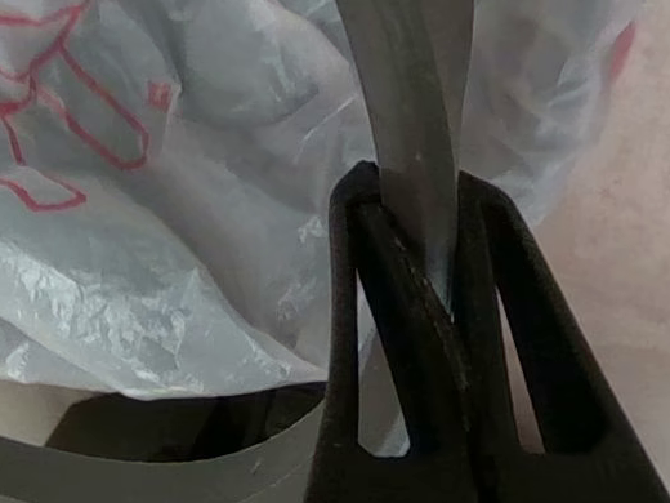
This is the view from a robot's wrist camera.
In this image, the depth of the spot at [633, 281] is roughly 52.0 cm.
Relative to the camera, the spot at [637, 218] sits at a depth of 48.8 cm.
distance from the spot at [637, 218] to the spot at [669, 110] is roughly 7.8 cm
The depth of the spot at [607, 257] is 51.3 cm.
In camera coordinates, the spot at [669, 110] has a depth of 43.5 cm.
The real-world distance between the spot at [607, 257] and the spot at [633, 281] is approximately 2.6 cm.
